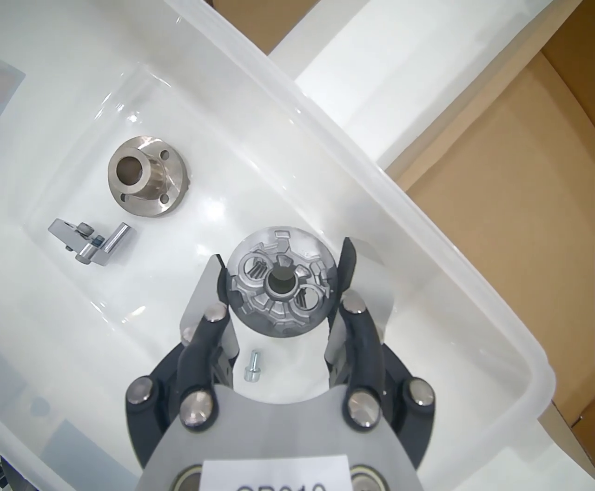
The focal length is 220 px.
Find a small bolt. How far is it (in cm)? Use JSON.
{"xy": [253, 367], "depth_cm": 17.4}
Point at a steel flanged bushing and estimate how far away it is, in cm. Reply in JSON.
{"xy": [148, 174], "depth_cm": 14.1}
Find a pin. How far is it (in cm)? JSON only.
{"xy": [90, 242], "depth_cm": 15.1}
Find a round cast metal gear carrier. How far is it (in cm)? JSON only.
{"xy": [281, 286], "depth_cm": 10.1}
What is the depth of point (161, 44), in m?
0.15
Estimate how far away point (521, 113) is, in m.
0.15
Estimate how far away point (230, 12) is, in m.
0.15
